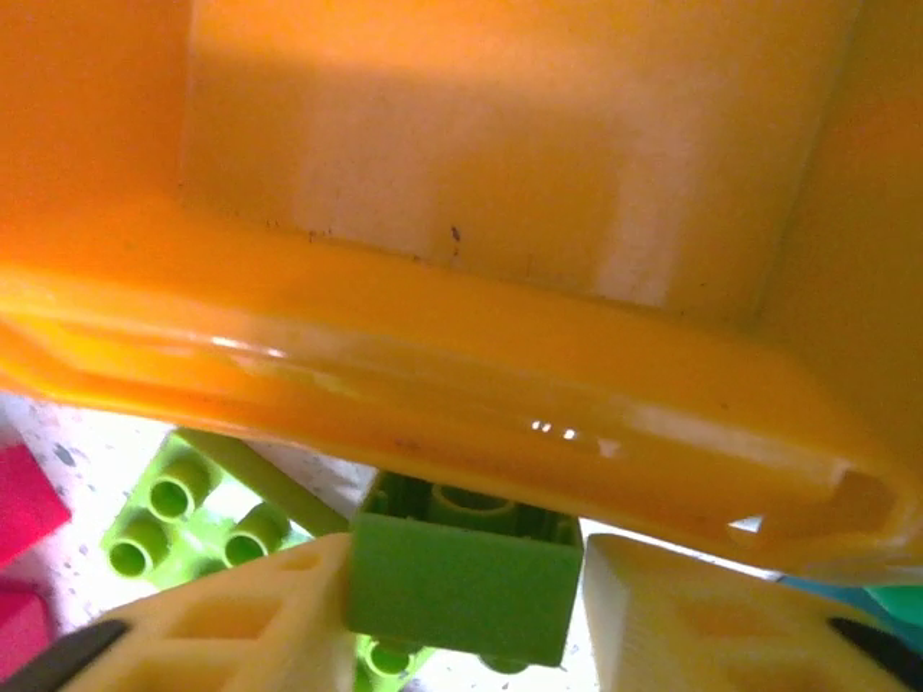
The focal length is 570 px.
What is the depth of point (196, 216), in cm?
9.1
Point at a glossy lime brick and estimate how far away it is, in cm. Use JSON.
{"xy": [463, 570], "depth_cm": 7.5}
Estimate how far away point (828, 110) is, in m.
0.083
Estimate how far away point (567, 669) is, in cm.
11.5
